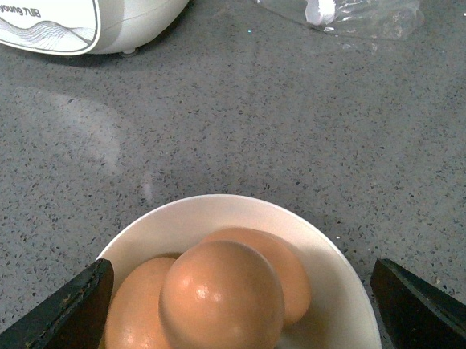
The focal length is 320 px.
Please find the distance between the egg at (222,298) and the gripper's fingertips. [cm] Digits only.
1.4

